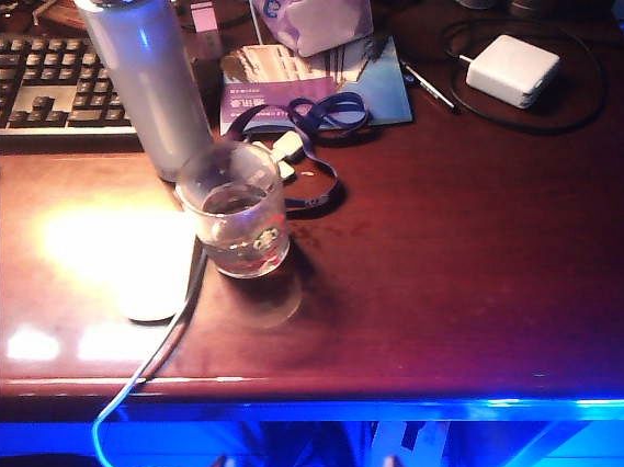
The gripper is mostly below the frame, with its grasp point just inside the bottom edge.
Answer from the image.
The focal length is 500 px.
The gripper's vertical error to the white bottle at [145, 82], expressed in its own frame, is 0.5 inches up.
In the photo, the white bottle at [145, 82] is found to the left of the gripper.
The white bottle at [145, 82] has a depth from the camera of 16.0 inches.
